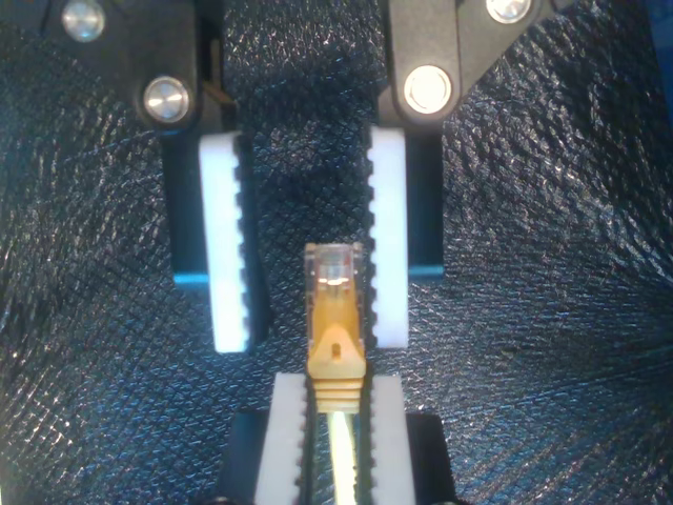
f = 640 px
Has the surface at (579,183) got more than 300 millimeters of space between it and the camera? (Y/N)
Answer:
Y
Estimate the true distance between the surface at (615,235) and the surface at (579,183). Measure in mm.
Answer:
44
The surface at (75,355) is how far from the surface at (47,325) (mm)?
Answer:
29
